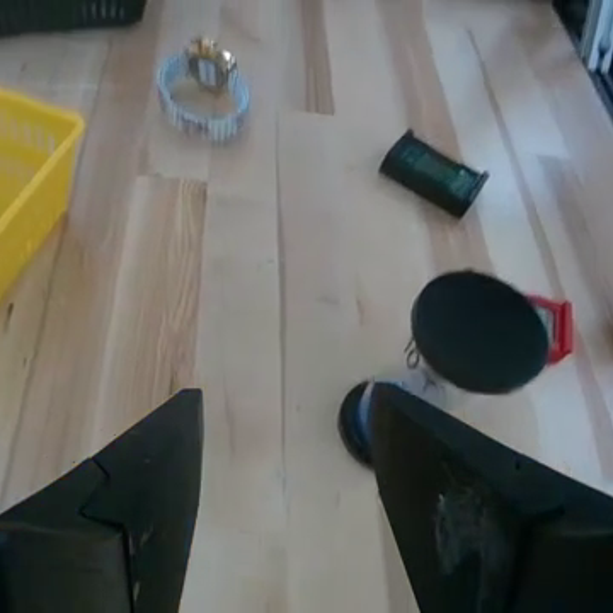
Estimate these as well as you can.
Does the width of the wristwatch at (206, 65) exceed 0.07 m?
no
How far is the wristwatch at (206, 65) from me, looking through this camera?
It's roughly 36.2 cm from the lens.
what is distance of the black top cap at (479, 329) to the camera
Around 18.6 cm.
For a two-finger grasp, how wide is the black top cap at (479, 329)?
Around 4.5 cm across.
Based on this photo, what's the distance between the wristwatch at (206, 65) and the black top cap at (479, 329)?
26.4 cm or so.
